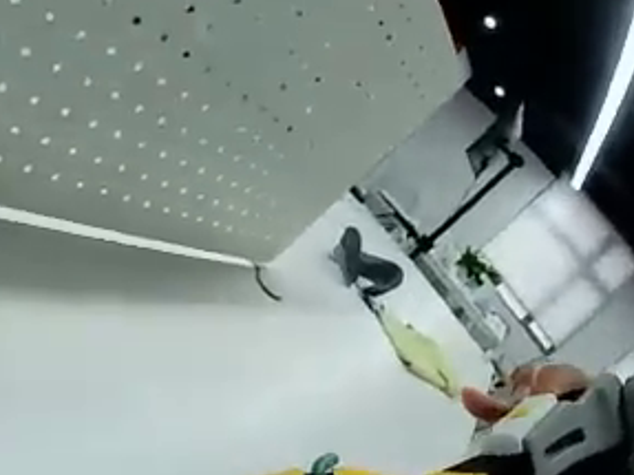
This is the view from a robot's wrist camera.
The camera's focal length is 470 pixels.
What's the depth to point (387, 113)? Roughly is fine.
52 cm
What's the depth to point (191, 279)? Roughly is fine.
47 cm
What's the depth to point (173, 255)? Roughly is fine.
48 cm
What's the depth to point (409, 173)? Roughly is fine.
554 cm
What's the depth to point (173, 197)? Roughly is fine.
41 cm
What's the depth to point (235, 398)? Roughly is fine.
38 cm
